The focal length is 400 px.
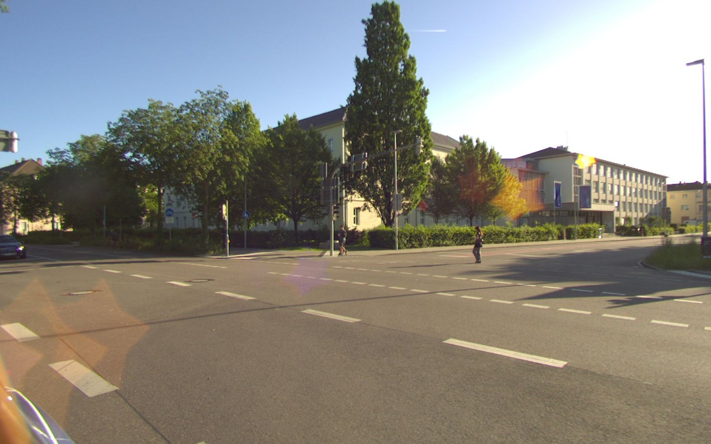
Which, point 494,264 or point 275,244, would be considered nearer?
point 494,264

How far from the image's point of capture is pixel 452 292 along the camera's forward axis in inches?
385

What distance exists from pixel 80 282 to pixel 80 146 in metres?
36.4

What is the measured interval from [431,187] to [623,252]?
15152 mm

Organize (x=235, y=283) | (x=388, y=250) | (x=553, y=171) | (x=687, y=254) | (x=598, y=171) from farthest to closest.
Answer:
(x=598, y=171)
(x=553, y=171)
(x=388, y=250)
(x=687, y=254)
(x=235, y=283)

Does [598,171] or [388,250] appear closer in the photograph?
[388,250]

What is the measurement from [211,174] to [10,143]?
31.8 ft

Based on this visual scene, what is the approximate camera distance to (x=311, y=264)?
19.2 metres

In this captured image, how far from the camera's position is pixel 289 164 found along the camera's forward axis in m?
33.6

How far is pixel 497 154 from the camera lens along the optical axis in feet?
142

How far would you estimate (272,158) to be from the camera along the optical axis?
34526mm

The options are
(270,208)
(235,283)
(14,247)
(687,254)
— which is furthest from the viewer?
(270,208)

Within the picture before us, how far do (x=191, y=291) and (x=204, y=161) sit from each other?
49.7ft

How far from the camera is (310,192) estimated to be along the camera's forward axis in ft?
107

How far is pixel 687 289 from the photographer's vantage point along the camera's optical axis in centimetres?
1072

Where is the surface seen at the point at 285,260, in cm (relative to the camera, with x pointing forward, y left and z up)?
(2321, 404, -216)

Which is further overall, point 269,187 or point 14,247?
point 269,187

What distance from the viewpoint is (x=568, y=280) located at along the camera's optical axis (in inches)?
493

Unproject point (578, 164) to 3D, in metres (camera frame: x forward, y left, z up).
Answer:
(69.84, -39.10, 9.87)

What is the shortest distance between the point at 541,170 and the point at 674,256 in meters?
58.1

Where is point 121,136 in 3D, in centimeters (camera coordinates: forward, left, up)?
(2874, 1660, 591)

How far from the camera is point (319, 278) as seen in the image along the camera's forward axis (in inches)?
498

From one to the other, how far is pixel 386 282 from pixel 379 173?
23904 millimetres
